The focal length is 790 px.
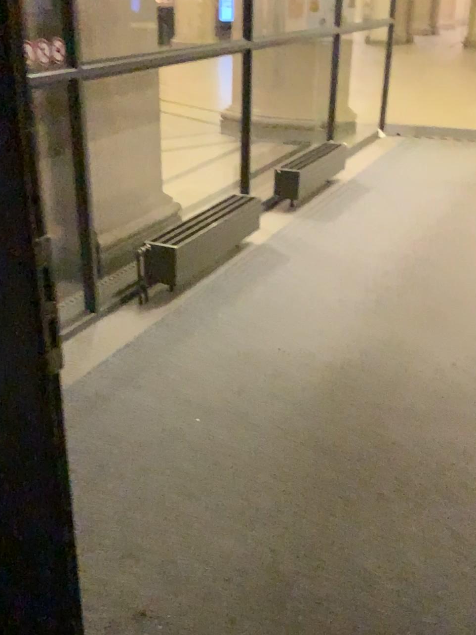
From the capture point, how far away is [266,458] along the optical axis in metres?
2.71

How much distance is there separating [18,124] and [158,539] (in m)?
1.53

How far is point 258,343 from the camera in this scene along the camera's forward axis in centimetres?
359

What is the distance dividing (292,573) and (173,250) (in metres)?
2.39

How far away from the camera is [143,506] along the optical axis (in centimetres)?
244

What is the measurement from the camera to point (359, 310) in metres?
3.96

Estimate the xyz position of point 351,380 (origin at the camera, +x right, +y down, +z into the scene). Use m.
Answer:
(0.47, 0.26, 3.26)

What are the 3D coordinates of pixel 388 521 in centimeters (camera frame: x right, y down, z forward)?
(46, 62, 239)

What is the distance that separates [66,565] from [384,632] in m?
0.98

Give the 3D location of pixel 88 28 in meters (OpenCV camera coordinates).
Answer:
(-0.80, -1.54, 4.29)

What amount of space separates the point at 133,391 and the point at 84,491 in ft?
2.25

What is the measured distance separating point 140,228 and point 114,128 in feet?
1.90

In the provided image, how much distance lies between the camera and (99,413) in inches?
116

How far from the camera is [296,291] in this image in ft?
13.8

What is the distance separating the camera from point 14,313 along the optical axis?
1138 millimetres

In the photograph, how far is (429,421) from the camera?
2.95m

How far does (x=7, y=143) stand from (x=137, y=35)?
12.0ft

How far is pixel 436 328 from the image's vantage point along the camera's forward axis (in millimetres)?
3766
